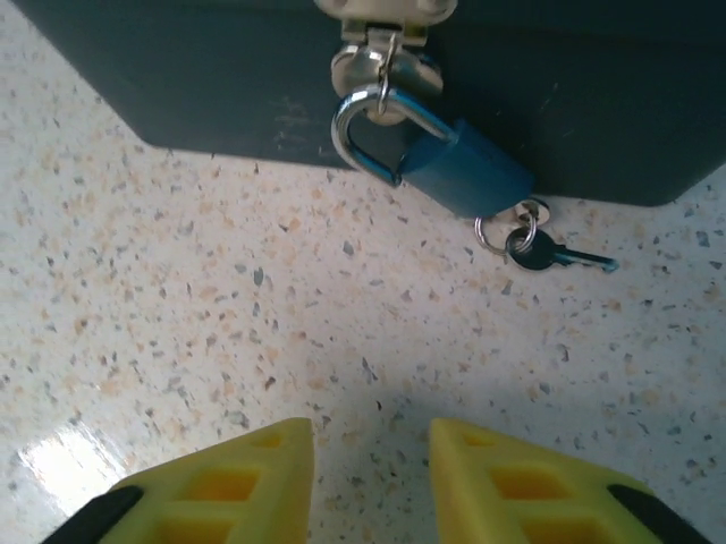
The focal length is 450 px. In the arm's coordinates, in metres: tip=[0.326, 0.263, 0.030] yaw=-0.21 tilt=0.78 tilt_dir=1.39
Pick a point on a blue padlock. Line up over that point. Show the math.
Blue padlock: pixel (465, 170)
Going straight down, the gripper lands at: (373, 437)
Gap right in the image ≈ 0.022 m
Gap up in the image ≈ 0.058 m
Image right, in the arm's axes = (cos(yaw), sin(yaw)) = (cos(-0.21), sin(-0.21)) = (0.978, -0.208)
Image up, in the arm's axes = (-sin(yaw), cos(yaw)) = (0.208, 0.978)
Move = gap right * image right + gap up * image up = 0.022 * (0.978, -0.208) + 0.058 * (0.208, 0.978) = (0.034, 0.052) m
Goal = tip + move = (0.326, 0.263) + (0.034, 0.052) = (0.360, 0.315) m
Distance to move = sqrt(0.034^2 + 0.052^2) = 0.062 m
Lined up already (within 0.02 m)? 0.062 >= 0.02, so no
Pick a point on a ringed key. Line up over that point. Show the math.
Ringed key: pixel (558, 256)
Going straight down, the gripper lands at: (373, 437)
Gap right in the image ≈ 0.051 m
Gap up in the image ≈ 0.047 m
Image right, in the arm's axes = (cos(yaw), sin(yaw)) = (cos(-0.21), sin(-0.21)) = (0.978, -0.208)
Image up, in the arm's axes = (-sin(yaw), cos(yaw)) = (0.208, 0.978)
Move = gap right * image right + gap up * image up = 0.051 * (0.978, -0.208) + 0.047 * (0.208, 0.978) = (0.060, 0.035) m
Goal = tip + move = (0.326, 0.263) + (0.060, 0.035) = (0.386, 0.298) m
Distance to move = sqrt(0.060^2 + 0.035^2) = 0.069 m
Lined up already (within 0.02 m)? 0.069 >= 0.02, so no
